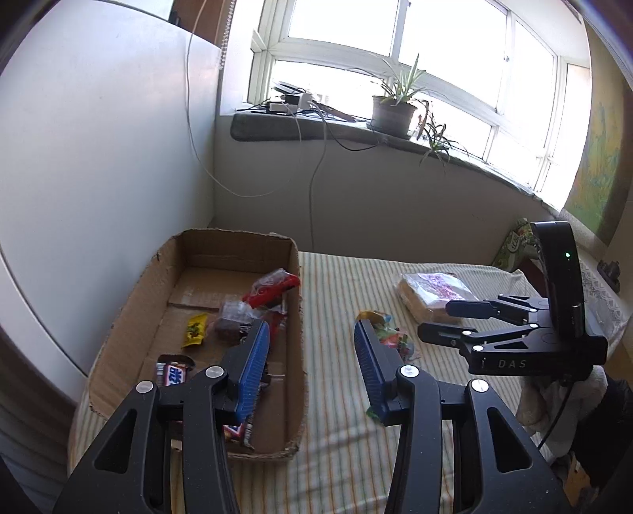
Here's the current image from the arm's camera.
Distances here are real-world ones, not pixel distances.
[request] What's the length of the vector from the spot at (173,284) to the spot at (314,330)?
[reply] Approximately 19.2 centimeters.
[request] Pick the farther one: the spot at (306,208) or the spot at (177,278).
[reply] The spot at (306,208), I'd say.
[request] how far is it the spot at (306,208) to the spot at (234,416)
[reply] That's roughly 67.7 centimeters.
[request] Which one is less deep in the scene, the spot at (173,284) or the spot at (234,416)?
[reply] Should be the spot at (234,416).
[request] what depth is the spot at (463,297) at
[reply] 30.5 centimeters or so.
